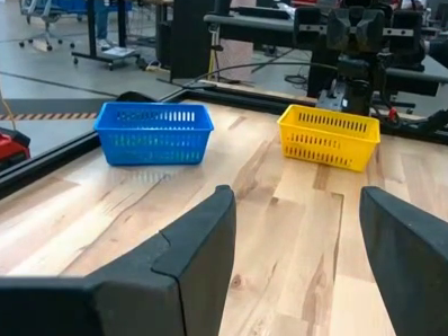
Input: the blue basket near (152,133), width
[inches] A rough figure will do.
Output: Roughly 5 in
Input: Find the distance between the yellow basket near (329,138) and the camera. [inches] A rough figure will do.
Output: Roughly 21 in
